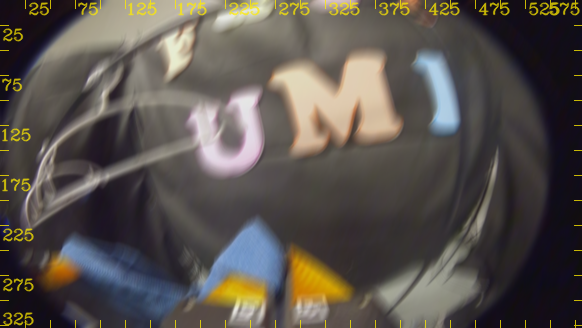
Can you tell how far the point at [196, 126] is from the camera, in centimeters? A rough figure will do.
61 cm

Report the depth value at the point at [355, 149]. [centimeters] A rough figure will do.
53 cm

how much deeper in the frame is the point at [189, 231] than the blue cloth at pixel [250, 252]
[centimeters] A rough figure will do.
64 cm

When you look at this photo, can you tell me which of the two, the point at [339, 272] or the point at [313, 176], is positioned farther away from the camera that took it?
The point at [339, 272]

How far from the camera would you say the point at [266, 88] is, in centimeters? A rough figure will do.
53 cm

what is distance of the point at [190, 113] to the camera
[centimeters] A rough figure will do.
60 cm

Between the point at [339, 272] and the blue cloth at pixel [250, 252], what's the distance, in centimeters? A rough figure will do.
79 cm

